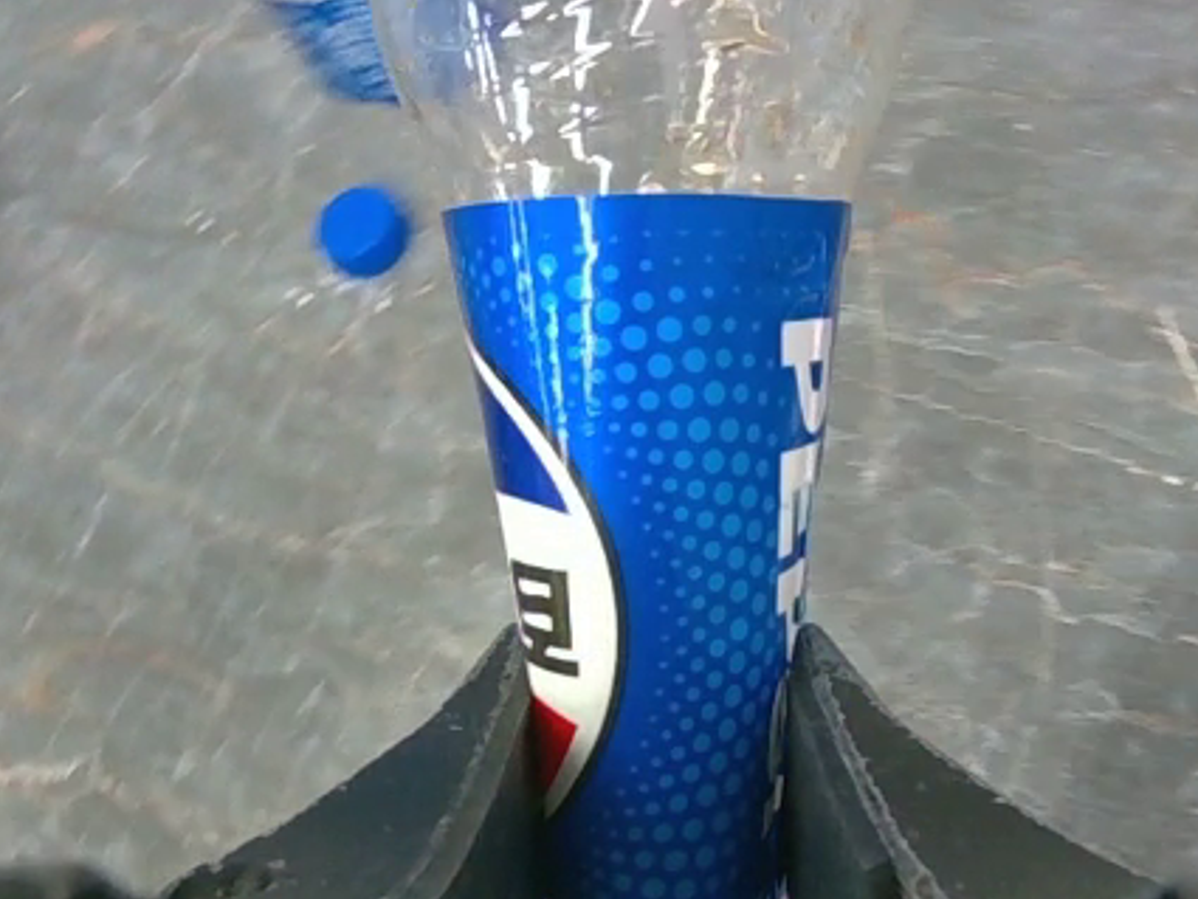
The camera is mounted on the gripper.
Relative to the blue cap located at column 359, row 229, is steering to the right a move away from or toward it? Away from
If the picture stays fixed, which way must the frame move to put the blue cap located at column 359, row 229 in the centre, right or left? Left
